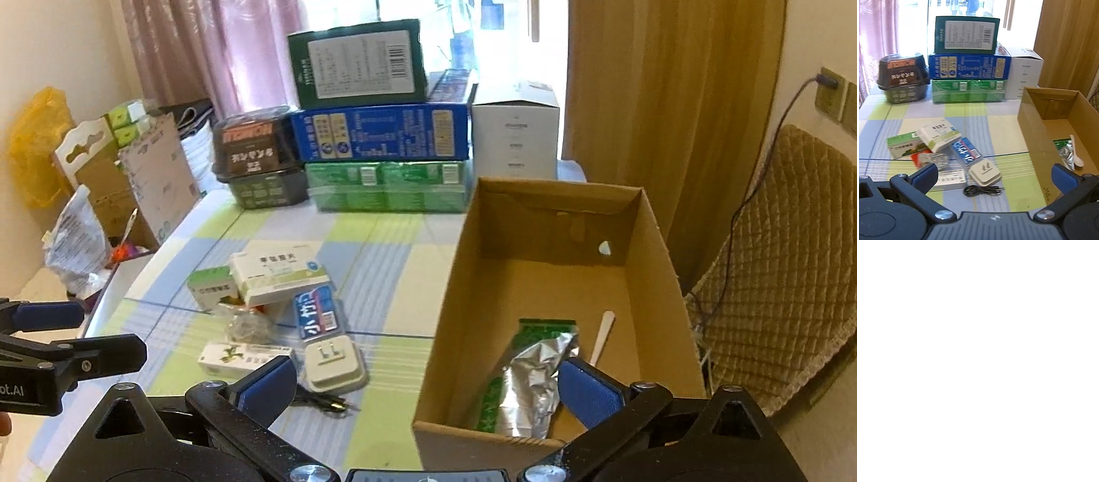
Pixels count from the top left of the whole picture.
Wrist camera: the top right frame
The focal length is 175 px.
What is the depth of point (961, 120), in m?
0.555
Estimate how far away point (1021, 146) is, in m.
0.504
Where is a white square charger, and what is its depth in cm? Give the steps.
Position in the image: (985, 171)
Edge pixels: (973, 179), (996, 166)
Size in pixels = sqrt((996 - 973)**2 + (179 - 166)**2) = 26 px
Actual size ~ 6.3 cm
Distance = focal length * actual size / size in pixels = 175 * 6.3 / 26 = 42.4 cm
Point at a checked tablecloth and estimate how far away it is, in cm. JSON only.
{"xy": [975, 119], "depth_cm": 57.0}
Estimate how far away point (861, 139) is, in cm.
42.2
